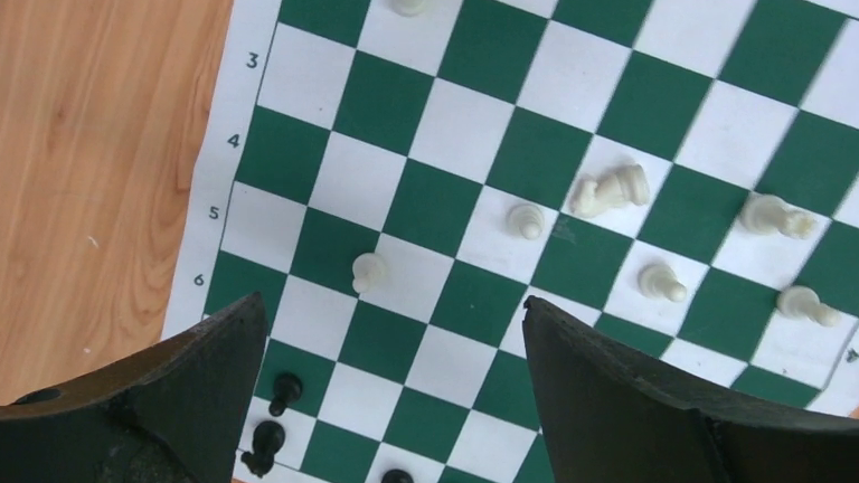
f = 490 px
What lateral correction lines the TCP up with the cream-white plastic pawn at (767, 216) (cm)? -> right 15.8 cm
how far in front of the tool tip is the board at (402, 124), along the approach
(Unit: cm) -> 10.1 cm
